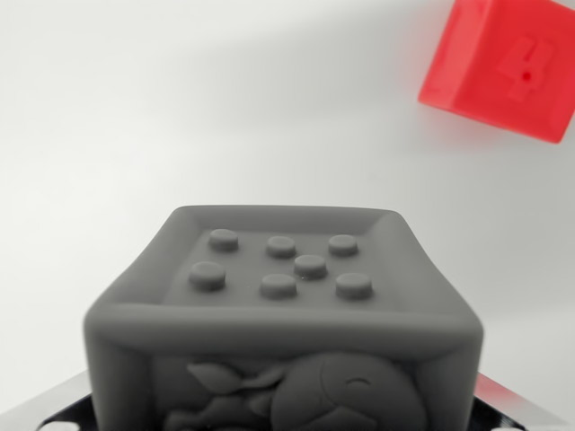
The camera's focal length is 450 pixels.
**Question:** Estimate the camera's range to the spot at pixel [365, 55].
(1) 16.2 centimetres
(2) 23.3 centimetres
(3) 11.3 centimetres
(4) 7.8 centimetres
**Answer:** (2)

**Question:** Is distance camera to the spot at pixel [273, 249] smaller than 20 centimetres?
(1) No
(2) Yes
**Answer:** (2)

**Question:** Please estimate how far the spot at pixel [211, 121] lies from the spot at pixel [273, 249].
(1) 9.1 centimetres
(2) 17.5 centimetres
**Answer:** (2)

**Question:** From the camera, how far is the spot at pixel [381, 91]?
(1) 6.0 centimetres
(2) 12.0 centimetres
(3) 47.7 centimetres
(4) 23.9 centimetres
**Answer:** (4)

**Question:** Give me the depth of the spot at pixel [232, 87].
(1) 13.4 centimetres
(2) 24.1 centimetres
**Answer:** (2)

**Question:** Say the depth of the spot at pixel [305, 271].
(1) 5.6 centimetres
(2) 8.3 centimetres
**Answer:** (2)

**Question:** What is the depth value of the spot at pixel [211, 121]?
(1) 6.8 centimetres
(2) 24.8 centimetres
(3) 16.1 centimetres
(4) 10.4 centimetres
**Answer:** (2)

